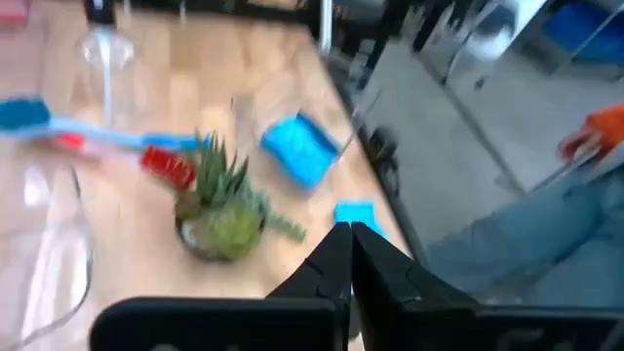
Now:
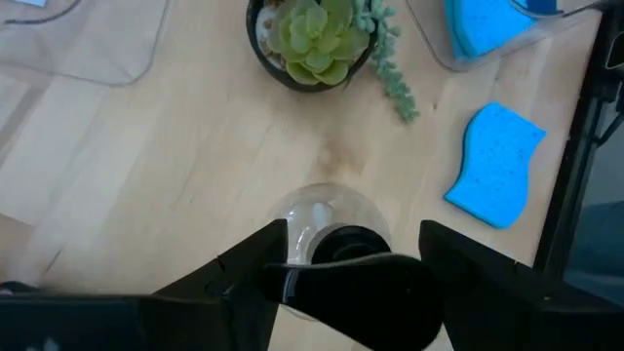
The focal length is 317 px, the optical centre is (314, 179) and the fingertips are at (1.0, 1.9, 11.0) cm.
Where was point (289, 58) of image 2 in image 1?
[222, 246]
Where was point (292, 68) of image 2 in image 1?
[227, 250]
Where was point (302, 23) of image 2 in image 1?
[221, 222]
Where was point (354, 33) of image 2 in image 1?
[252, 213]
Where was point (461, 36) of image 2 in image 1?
[300, 179]
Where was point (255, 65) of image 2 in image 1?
[188, 264]
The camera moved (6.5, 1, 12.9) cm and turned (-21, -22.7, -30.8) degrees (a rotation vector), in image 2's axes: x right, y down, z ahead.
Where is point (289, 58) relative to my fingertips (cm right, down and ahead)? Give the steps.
In image 1: (222, 246)
Lens distortion: small
Corrected for the turn = (222, 246) rotated by (21, 22.7, 30.8) degrees = (356, 110)
Parallax in x = 356 - 289 = 67 px
Pixels from centre = 356 - 314 = 42 px
Depth = (focal length · move right - pixels from centre · move ahead) / parallax = (317 · 6.5 - 42 · 12.9) / 67 = (2060.5 - 541.8) / 67 = 1518.7 / 67 = 22.7 cm
Right of the camera = (x - centre x) · depth / focal length = (289 - 314) · 22.7 / 317 = -1.8 cm
Down from the camera = (y - centre y) · depth / focal length = (58 - 179) · 22.7 / 317 = -8.7 cm
From the fingertips = (right, down, depth) - fingertips = (-1.8, -8.7, 22.7) - (1.0, 1.9, 11.0) = (-2.8, -10.6, 11.7) cm
Between the fingers? no
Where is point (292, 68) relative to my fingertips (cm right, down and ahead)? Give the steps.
In image 1: (227, 250)
Lens distortion: small
Corrected for the turn = (227, 250) rotated by (21, 22.7, 30.8) degrees = (358, 116)
Parallax in x = 358 - 292 = 66 px
Pixels from centre = 358 - 314 = 44 px
Depth = (focal length · move right - pixels from centre · move ahead) / parallax = (317 · 6.5 - 44 · 12.9) / 66 = (2060.5 - 567.6) / 66 = 1492.9 / 66 = 22.6 cm
Right of the camera = (x - centre x) · depth / focal length = (292 - 314) · 22.6 / 317 = -1.6 cm
Down from the camera = (y - centre y) · depth / focal length = (68 - 179) · 22.6 / 317 = -7.9 cm
From the fingertips = (right, down, depth) - fingertips = (-1.6, -7.9, 22.6) - (1.0, 1.9, 11.0) = (-2.6, -9.8, 11.6) cm
Between the fingers? no
